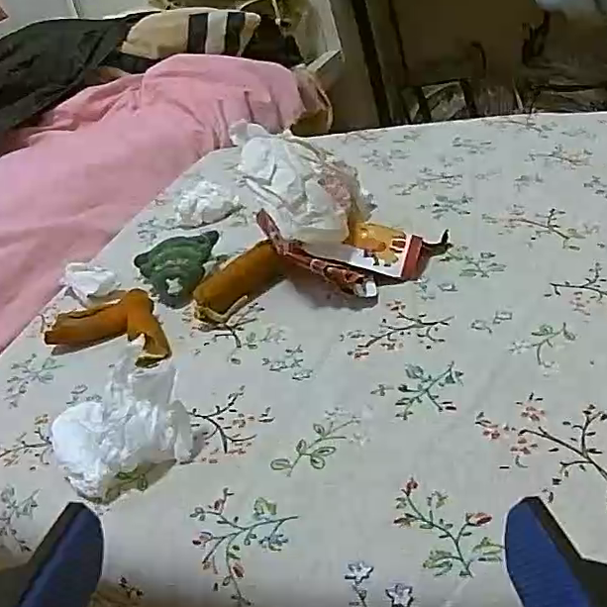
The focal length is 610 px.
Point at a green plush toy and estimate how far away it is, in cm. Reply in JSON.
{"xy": [173, 266], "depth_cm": 40.0}
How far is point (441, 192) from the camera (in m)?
0.44
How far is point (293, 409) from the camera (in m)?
0.29
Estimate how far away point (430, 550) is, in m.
0.20
